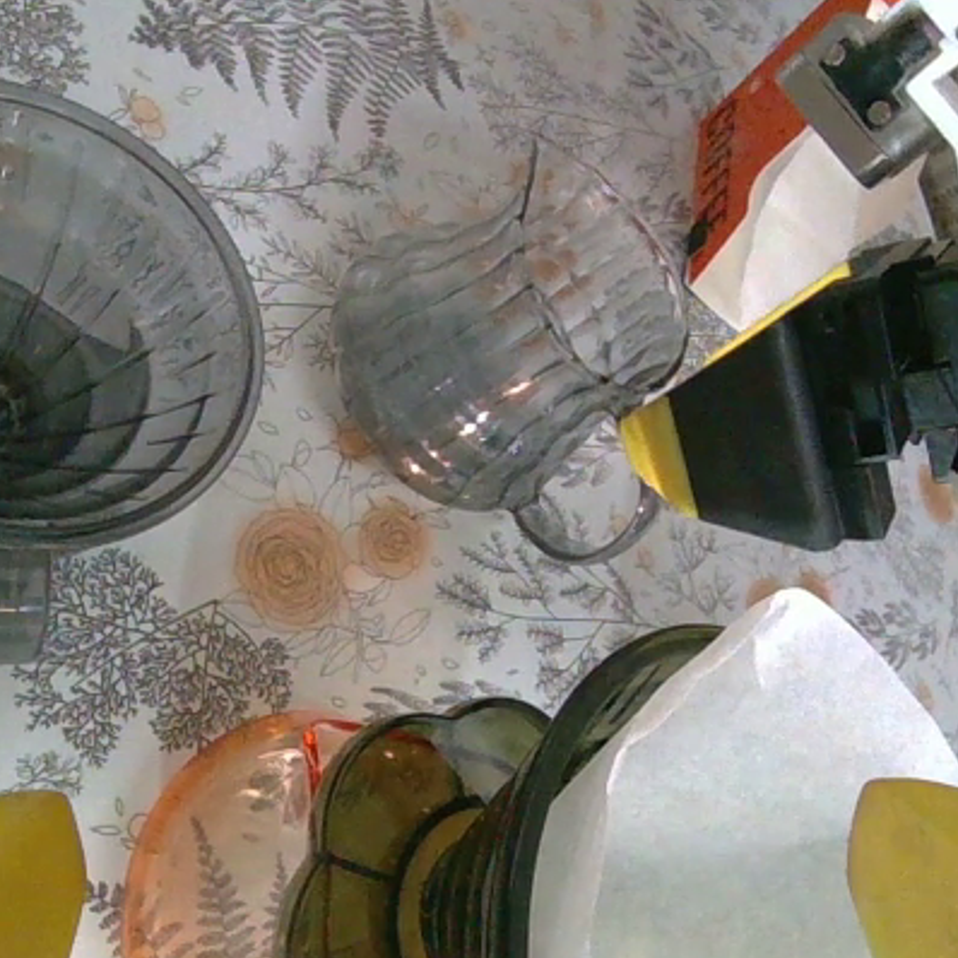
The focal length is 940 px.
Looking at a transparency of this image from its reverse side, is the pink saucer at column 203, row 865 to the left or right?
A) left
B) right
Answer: B)
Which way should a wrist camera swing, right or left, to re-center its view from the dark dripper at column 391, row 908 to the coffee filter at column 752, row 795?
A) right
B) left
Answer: A)
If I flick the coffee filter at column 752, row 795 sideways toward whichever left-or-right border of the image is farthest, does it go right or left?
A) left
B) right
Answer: A)
